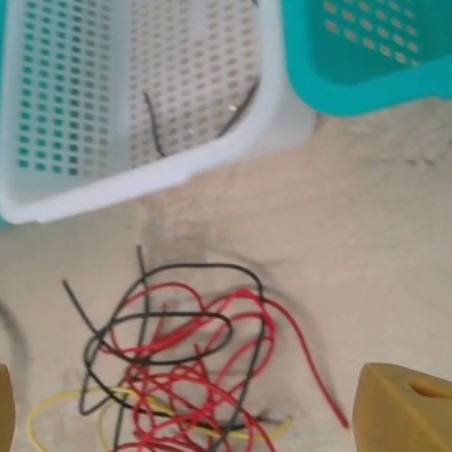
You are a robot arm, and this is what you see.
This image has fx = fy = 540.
What's the lateral misalignment of the white basket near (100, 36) relative to the jaws?
Options: left 8.1 cm | right 8.1 cm
Answer:
left 8.1 cm
Determine if the end effector, advanced 24 cm along its pointing direction, would still be short of the white basket.
Options: Yes | No
Answer:
Yes
